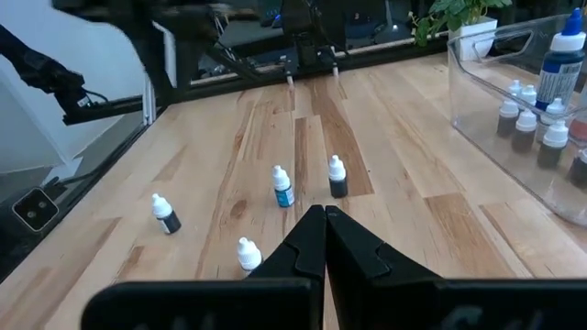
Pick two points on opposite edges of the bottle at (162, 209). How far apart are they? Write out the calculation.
Physical size ≈ 4.9 cm
Edge pixels: (153, 194), (175, 232)
Apparent size = √((175 - 153)² + (232 - 194)²) = 44 px
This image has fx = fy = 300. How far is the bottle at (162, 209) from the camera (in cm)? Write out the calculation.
Depth = focal length × physical size / apparent size = 300 × 4.9 / 44 = 33.4 cm
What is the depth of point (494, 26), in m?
0.556
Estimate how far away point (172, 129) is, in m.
0.604
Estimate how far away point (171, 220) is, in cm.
32.6
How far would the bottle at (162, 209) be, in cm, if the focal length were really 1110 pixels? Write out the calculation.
Depth = focal length × physical size / apparent size = 1110 × 4.9 / 44 = 123.6 cm
